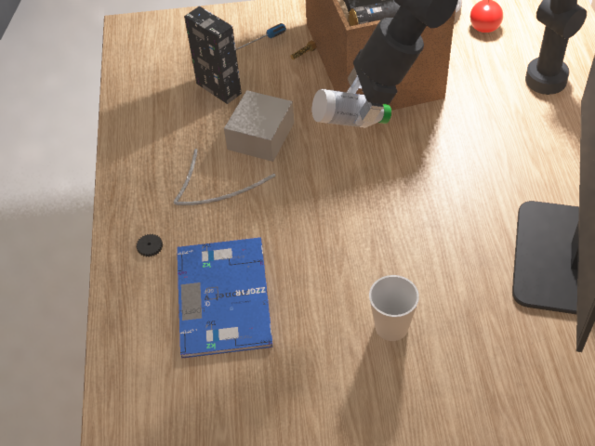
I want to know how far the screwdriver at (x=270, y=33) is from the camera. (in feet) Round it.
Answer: 6 feet or so.
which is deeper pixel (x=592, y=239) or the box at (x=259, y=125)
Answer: The box at (x=259, y=125) is more distant.
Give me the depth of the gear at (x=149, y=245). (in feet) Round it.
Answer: It's 5 feet away.
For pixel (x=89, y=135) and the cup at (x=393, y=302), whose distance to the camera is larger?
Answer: The farther one is pixel (x=89, y=135).
